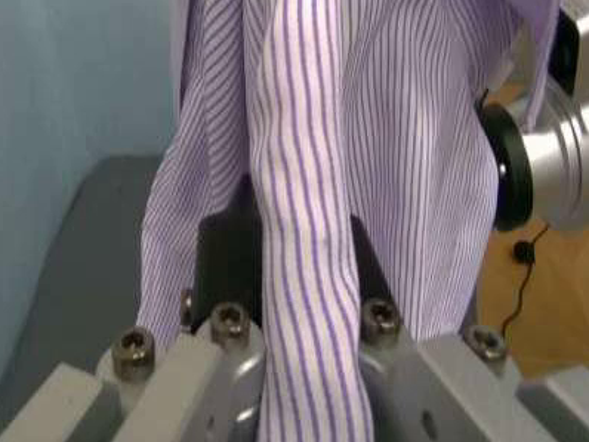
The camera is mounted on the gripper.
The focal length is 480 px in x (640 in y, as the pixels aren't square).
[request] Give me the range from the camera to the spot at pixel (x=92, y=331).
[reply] Roughly 25.1 in.
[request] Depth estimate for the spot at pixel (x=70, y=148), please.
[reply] Roughly 29.6 in.
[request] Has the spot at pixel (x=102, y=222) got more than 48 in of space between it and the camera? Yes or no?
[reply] No.
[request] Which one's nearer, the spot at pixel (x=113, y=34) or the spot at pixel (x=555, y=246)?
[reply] The spot at pixel (x=113, y=34).
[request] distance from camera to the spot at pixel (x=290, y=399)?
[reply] Roughly 3.7 in.
